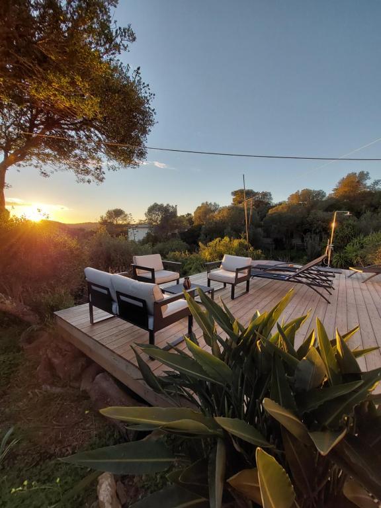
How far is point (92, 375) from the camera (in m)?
2.600
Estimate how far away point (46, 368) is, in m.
2.621
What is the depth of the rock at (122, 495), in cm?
143.2
